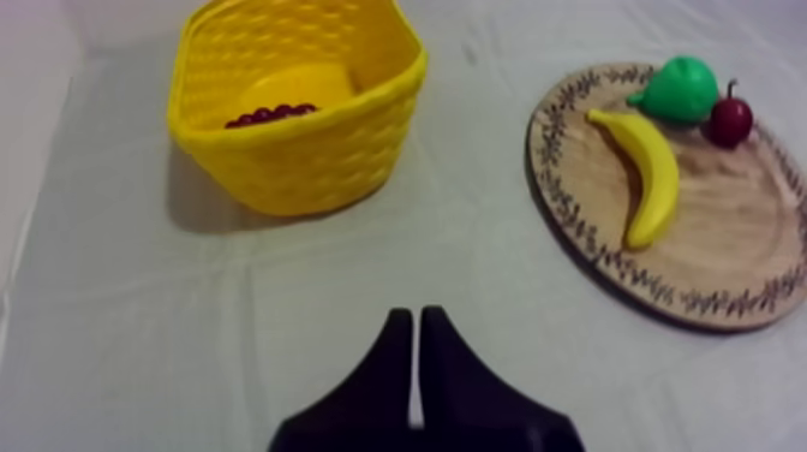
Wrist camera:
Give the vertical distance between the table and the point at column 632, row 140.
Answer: 2.4 cm
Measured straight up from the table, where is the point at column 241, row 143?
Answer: 10.6 cm
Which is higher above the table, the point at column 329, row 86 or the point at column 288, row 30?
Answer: The point at column 288, row 30
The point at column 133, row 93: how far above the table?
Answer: 0.0 cm
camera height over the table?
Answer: 30.1 cm
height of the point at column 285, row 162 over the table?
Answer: 8.0 cm
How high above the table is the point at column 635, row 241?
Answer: 1.9 cm
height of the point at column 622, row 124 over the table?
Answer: 2.5 cm
